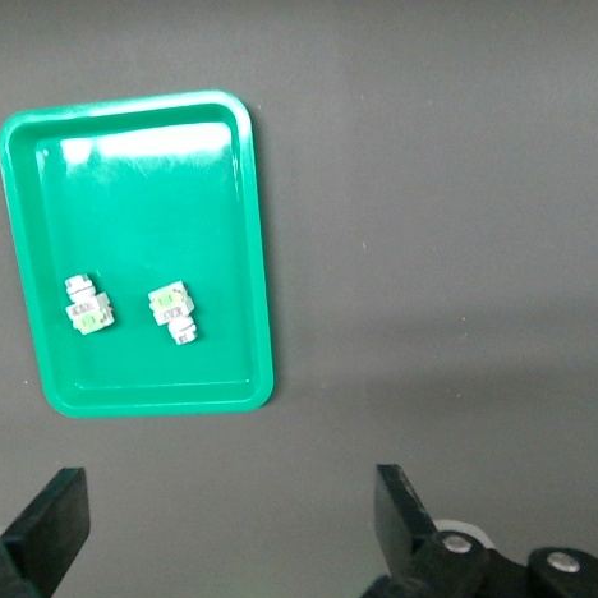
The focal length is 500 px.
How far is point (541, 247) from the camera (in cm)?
49.8
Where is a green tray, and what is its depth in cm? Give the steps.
Pixel: (130, 192)
Opposite edges: (120, 101), (153, 414)
Span in the image = √((153 − 120)² + (414 − 101)²) = 315 px
Real span ≈ 32.9 cm
Depth = focal length × real span / span in the image = 500 × 32.9 / 315 = 52.2 cm
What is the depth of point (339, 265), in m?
0.524
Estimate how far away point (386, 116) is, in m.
0.486
